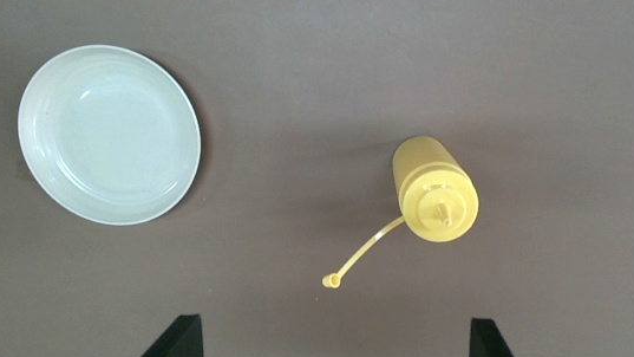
Q: lateral offset of the bottle located at column 435, row 189 from the end effector's fingertips. In mm, please.
Right 63 millimetres.

In the direction the gripper is pointing, how far off is the bottle located at column 435, row 189 (mm)?
About 197 millimetres.

